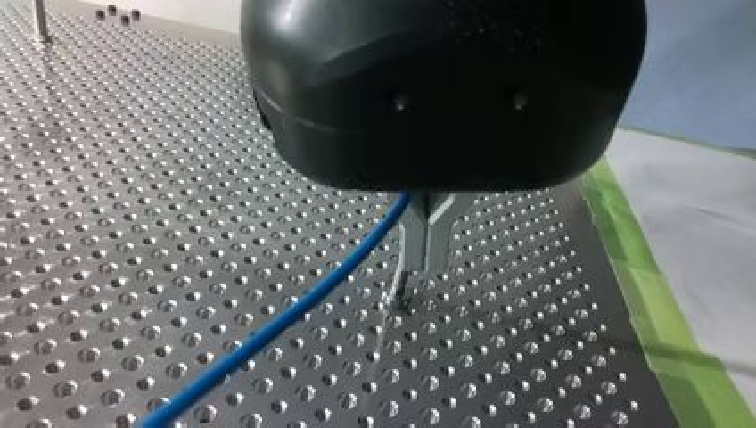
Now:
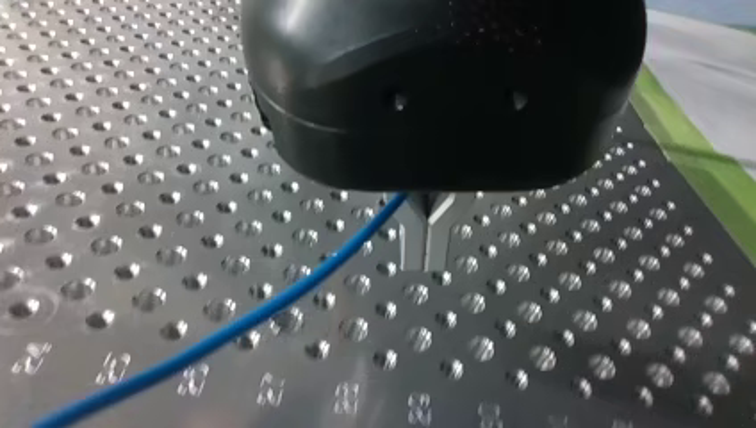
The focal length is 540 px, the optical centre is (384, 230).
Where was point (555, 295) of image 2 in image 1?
out of view
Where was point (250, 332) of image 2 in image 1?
out of view
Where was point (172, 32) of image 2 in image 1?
[178, 233]
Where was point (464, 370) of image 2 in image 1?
out of view
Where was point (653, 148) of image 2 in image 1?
[636, 354]
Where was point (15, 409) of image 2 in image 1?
out of view
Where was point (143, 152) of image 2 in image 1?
[133, 410]
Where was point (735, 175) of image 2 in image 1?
[717, 386]
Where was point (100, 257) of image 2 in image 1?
out of view
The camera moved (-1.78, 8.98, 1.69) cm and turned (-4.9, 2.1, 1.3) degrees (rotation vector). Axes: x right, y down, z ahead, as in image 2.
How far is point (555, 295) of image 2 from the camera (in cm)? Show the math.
Match in image 1: out of view, so can't triangulate
Depth by eye ≈ 19.6 cm
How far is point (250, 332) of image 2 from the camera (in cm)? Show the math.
Match in image 1: out of view, so can't triangulate
Depth by eye ≈ 15.6 cm
